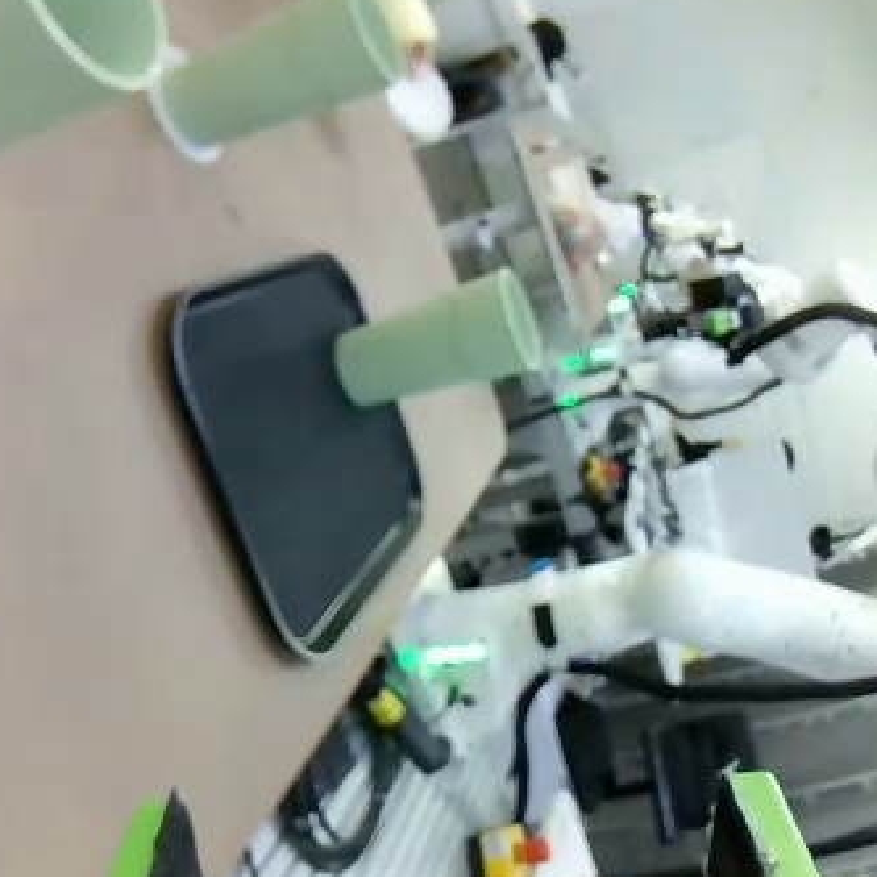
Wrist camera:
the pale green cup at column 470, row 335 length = 0.17 metres
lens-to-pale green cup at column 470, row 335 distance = 0.76 metres
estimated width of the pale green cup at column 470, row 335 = 0.07 metres
